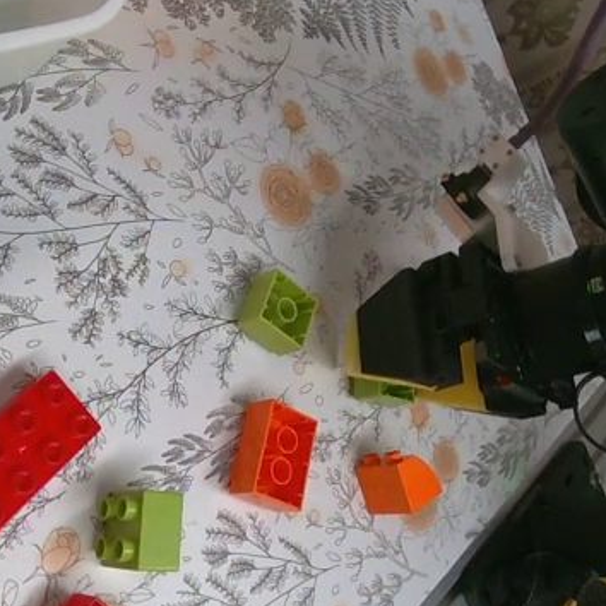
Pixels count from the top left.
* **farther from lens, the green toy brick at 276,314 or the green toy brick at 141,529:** the green toy brick at 276,314
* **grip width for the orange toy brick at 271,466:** 4 cm
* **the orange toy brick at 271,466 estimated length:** 5 cm
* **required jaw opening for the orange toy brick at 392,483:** 4 cm
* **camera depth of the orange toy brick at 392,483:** 37 cm
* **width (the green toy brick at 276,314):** 4 cm
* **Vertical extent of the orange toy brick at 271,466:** 2 cm
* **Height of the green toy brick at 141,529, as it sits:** 3 cm
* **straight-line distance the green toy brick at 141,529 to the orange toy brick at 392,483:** 16 cm
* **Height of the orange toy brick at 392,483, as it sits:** 3 cm
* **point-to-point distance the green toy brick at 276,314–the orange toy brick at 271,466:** 8 cm
